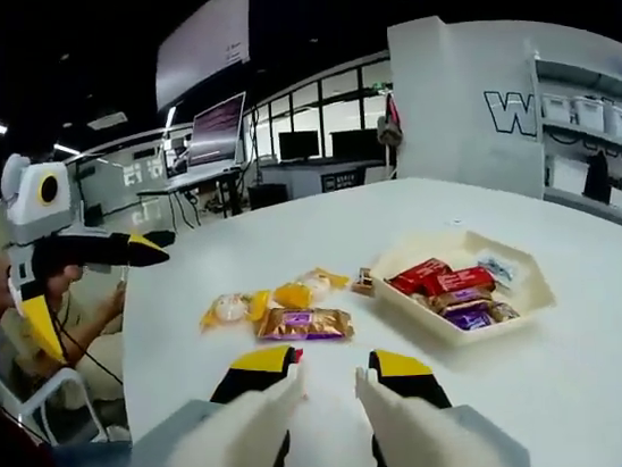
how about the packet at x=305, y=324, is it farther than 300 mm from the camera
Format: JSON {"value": false}
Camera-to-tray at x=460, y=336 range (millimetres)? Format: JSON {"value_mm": 140}
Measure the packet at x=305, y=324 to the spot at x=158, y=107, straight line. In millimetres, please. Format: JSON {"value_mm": 1095}
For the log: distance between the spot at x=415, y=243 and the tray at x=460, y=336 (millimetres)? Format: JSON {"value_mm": 183}
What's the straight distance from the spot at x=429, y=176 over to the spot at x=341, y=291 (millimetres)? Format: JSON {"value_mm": 2590}
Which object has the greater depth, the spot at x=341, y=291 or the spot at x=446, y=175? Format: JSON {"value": "spot at x=446, y=175"}
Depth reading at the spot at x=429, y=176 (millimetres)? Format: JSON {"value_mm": 2401}
